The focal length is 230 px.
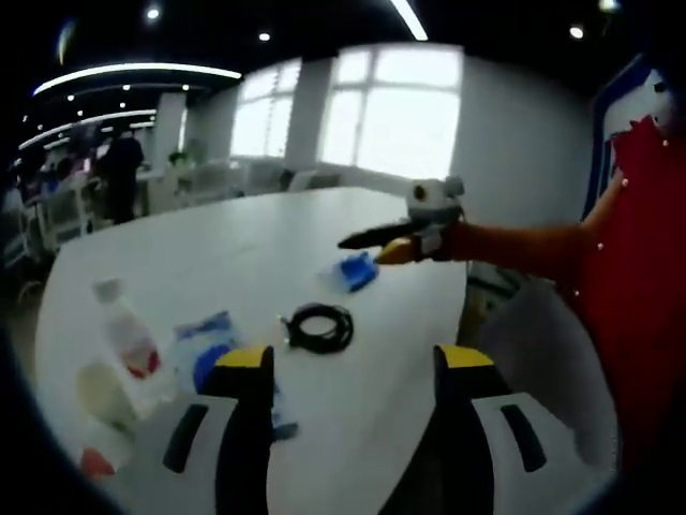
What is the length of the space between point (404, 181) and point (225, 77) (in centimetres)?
454.9

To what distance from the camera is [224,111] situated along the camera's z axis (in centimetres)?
371.6

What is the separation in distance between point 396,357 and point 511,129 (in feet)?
8.159

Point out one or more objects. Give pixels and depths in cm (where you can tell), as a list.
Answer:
- plastic bottle (123,332)
- outstretched bare forearm (525,247): 28.9 cm
- coiled black cable (318,326)
- blue packet (353,273): 53.6 cm

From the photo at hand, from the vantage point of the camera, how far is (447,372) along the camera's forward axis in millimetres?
84

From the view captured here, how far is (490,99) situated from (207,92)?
6.157 meters

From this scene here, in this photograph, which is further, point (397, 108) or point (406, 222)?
point (397, 108)

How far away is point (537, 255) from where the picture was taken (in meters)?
0.278

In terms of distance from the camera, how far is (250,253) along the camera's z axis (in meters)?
0.580

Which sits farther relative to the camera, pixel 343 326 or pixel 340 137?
pixel 340 137

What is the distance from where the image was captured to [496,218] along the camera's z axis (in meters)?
2.000

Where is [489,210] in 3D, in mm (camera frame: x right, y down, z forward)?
(1423, -424, 2028)

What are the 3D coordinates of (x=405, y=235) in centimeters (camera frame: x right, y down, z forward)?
(8.0, -2.4, 33.1)

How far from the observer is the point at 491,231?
1.043 ft

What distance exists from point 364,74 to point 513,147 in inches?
78.87

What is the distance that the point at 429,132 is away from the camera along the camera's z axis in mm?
2149

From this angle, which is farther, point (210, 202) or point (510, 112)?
point (210, 202)

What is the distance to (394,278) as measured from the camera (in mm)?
582
